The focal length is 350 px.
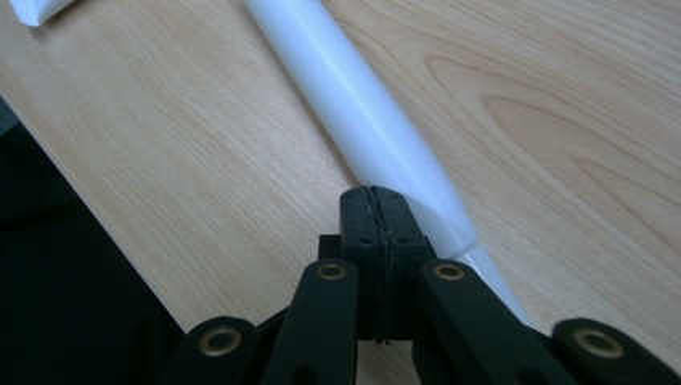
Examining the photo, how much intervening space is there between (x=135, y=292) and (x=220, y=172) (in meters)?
0.05

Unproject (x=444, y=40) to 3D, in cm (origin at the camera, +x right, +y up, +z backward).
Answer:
(4.3, 6.2, -14.3)

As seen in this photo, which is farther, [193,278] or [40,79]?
[40,79]

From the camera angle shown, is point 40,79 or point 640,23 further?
point 40,79

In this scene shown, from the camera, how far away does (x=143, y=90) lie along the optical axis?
0.492ft

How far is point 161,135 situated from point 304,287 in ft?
0.36

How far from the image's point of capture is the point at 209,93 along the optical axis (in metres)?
0.15

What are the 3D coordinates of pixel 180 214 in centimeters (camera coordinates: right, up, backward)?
(-5.9, -0.8, -12.9)

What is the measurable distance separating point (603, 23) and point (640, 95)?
34mm

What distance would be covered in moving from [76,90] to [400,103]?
14.2 cm

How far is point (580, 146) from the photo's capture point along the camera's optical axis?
0.401ft

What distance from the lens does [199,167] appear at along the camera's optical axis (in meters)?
0.14

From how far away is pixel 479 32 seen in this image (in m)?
0.14

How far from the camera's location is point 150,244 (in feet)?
0.42

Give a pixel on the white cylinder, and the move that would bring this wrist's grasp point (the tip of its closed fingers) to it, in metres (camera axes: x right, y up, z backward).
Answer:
(362, 105), offset (-0.001, 0.036, -0.006)

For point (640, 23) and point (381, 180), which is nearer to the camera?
point (381, 180)

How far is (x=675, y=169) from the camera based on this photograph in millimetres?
116

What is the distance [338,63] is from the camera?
4.85 inches
